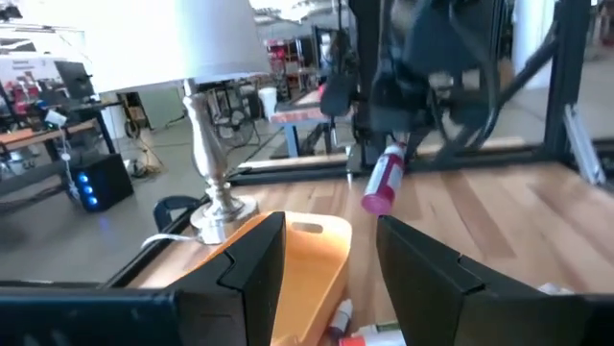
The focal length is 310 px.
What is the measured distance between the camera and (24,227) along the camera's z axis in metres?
2.965

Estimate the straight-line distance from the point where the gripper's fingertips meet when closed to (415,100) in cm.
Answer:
24.0

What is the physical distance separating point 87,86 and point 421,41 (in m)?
4.307

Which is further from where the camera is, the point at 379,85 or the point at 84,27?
the point at 84,27

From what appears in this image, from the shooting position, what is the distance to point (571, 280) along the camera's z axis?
0.375 m

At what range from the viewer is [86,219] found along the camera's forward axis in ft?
9.612

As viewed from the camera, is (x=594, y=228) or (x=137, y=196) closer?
(x=594, y=228)

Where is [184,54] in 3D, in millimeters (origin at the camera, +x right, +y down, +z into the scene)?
(-155, -150, 384)

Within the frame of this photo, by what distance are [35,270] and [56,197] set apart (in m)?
1.544

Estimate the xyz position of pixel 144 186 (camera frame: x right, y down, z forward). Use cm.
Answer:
(-188.6, 13.8, 354.1)

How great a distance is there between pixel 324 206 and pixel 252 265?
1.789ft

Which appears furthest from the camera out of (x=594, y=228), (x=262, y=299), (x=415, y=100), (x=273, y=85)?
(x=273, y=85)

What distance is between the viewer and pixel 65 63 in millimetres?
3377

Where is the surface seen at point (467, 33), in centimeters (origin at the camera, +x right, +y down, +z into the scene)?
(12.7, -11.4, 24.7)

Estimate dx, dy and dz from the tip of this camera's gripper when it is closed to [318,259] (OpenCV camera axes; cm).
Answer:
(0.3, 9.9, 32.9)

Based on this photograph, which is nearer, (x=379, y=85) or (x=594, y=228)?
(x=379, y=85)

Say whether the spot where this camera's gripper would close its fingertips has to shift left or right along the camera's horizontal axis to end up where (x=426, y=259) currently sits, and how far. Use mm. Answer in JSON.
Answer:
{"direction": "right", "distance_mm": 18}

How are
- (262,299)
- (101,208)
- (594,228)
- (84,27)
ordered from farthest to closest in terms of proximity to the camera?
(101,208) > (594,228) > (84,27) > (262,299)

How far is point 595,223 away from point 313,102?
52.28 inches

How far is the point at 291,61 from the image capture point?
4.205 m

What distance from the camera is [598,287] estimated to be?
35.8cm

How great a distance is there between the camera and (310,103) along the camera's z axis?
1.631 m

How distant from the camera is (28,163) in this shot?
9.056 feet

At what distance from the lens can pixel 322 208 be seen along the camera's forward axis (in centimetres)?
60.2

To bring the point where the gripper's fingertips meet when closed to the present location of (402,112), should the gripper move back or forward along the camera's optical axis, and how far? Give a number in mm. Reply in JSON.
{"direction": "forward", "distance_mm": 199}

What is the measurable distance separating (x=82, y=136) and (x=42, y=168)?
0.530 meters

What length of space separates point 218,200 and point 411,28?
0.431 metres
